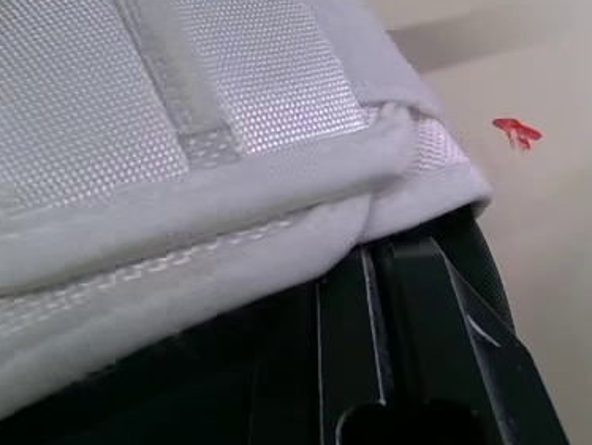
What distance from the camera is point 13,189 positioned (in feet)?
0.221

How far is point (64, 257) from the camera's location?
0.065 m

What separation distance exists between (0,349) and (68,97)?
2.9 cm

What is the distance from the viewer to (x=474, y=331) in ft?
0.212

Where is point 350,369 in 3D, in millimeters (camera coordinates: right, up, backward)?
(5, -14, -60)

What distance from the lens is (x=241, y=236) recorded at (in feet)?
0.227

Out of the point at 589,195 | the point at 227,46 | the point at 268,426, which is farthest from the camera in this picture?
the point at 589,195

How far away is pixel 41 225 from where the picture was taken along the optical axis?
0.215 feet

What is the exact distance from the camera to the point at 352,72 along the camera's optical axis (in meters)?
0.084

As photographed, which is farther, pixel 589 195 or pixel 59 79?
pixel 589 195

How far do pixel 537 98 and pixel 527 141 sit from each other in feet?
0.051

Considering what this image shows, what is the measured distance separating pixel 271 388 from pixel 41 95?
0.044m

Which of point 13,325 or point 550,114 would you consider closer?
point 13,325

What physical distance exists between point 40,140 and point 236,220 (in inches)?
0.94

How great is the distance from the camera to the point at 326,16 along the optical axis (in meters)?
0.091

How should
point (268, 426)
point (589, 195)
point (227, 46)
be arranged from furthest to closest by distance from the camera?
1. point (589, 195)
2. point (227, 46)
3. point (268, 426)

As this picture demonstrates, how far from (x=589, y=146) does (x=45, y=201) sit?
0.421 ft

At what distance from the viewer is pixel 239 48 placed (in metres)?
0.080

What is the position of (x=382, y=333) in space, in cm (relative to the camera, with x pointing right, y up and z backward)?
(0.9, -1.1, -6.4)

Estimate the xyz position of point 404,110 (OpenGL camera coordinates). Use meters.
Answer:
(0.015, 0.015, -0.083)

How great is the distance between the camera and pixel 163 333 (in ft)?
0.218

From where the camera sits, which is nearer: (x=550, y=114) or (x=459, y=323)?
(x=459, y=323)
